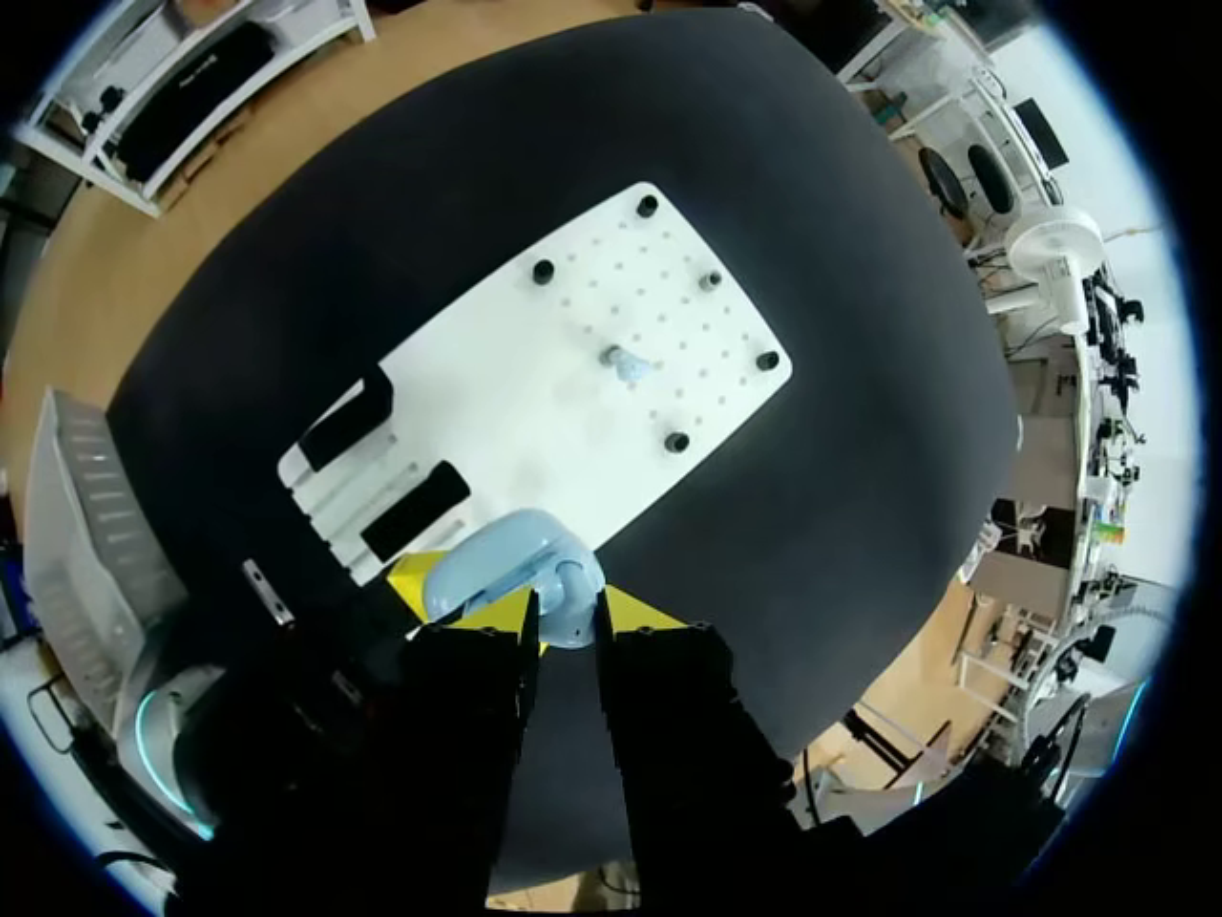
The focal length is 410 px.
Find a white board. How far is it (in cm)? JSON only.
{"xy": [506, 392], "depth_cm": 21.4}
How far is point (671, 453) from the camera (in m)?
0.229
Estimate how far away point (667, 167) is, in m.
0.227
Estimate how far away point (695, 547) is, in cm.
23.9
